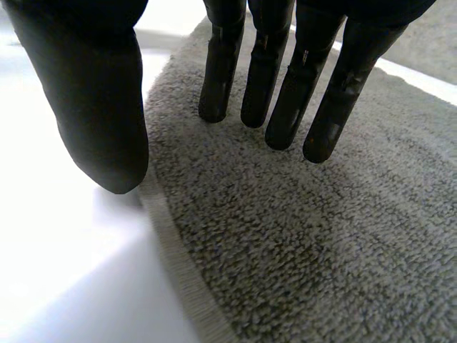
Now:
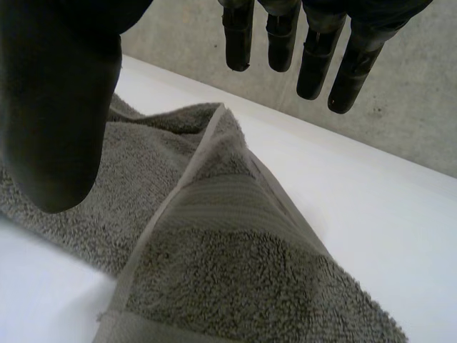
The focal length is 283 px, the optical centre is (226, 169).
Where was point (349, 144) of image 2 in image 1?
[426, 80]
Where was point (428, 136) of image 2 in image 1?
out of view
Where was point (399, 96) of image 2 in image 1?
out of view
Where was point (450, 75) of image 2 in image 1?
out of view
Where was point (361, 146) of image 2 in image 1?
[440, 82]
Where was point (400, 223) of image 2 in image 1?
out of view
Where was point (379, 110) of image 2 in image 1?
out of view
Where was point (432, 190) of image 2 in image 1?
out of view
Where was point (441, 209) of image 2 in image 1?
out of view
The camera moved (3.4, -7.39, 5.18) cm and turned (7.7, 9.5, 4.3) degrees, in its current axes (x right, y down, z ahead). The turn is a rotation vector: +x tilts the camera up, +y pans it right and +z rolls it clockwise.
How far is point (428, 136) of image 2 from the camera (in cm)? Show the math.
In image 1: out of view, so can't triangulate
Estimated depth ≈ 56.4 cm
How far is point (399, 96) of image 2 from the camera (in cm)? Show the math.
In image 1: out of view, so can't triangulate
Estimated depth ≈ 56.7 cm
